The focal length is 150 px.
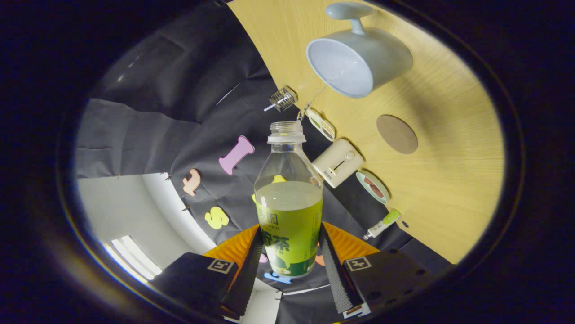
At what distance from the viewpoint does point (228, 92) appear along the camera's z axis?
0.894 m

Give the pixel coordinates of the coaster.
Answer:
(397, 134)

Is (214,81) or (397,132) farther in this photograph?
(214,81)

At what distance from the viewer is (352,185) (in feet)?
2.530

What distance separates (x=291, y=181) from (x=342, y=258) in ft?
0.251

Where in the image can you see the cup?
(356, 62)

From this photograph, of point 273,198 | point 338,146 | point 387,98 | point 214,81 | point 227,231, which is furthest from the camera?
point 227,231

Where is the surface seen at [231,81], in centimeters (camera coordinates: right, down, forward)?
(-43.1, -68.1, 79.4)

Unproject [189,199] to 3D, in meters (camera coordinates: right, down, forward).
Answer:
(-0.936, 0.366, 1.049)

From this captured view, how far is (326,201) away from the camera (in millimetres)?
817

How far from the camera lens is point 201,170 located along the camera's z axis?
101.1cm

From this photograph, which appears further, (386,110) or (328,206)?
(328,206)

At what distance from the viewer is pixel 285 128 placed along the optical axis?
0.114 meters

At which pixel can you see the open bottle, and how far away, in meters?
[289,202], 0.103 meters

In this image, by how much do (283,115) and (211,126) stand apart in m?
0.578

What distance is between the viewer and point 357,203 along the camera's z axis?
2.506 feet

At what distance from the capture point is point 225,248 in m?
0.085

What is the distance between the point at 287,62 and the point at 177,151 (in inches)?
46.72

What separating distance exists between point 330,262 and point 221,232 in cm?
127.1

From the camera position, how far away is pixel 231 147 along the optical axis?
0.953 m
